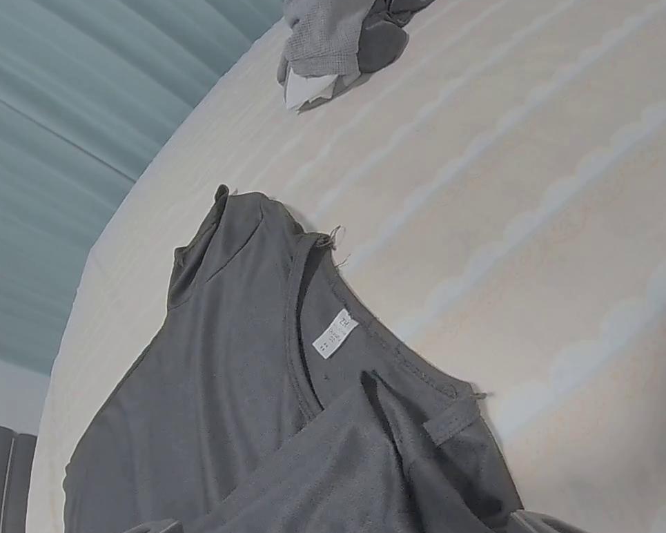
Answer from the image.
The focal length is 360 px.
Which one is closer up, the point at (232, 182) or the point at (371, 480)? the point at (371, 480)
Which one is closer up, the point at (428, 451) or the point at (141, 505)? the point at (428, 451)
Which one is closer up, the point at (315, 195) or the point at (493, 398)? the point at (493, 398)
the depth at the point at (571, 189), in meters? 0.177 metres
Based on this photo, what's the distance between the point at (493, 398) and the point at (141, 505), in meters? 0.343 metres
Judging from the image, how far is the point at (315, 195) from the point at (571, 189), in meters? 0.217 metres
